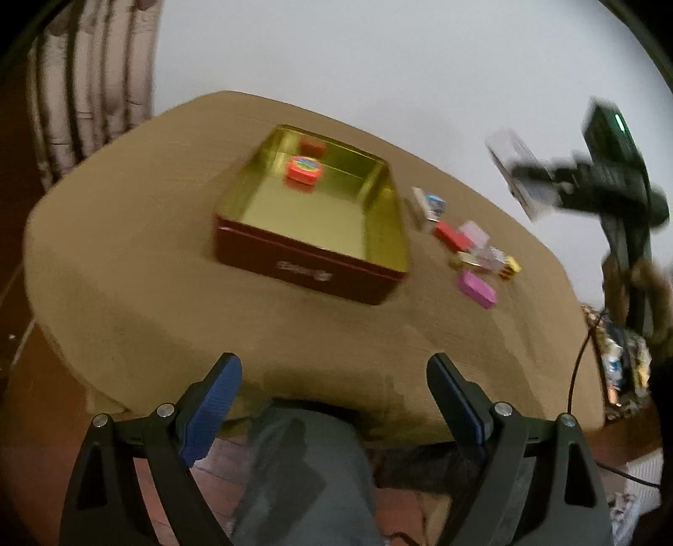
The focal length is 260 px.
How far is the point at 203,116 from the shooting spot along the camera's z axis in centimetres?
43.2

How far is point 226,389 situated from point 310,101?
68.9 centimetres

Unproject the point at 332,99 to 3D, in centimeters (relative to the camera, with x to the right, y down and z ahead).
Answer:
(-1.1, -46.1, 52.9)

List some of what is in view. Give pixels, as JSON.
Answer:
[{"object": "small red box", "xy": [304, 169]}, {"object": "tan table", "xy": [147, 261]}, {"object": "curtain", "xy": [88, 97]}]

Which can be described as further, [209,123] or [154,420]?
[209,123]

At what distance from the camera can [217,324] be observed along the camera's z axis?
22.0cm

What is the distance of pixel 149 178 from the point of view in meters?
0.290

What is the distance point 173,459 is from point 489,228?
632mm

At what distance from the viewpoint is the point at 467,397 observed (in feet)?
0.253

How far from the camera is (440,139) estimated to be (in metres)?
0.516

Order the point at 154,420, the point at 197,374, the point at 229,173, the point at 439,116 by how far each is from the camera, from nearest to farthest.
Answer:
the point at 154,420 → the point at 197,374 → the point at 229,173 → the point at 439,116

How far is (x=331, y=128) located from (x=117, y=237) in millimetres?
504

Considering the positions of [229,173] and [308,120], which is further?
[308,120]

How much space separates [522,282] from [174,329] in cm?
59.1

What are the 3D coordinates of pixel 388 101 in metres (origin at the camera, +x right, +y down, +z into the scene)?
(0.121, -0.428, 0.491)

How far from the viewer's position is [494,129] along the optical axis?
0.437 m

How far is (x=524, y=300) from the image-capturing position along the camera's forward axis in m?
0.411

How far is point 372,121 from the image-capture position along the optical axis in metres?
0.543
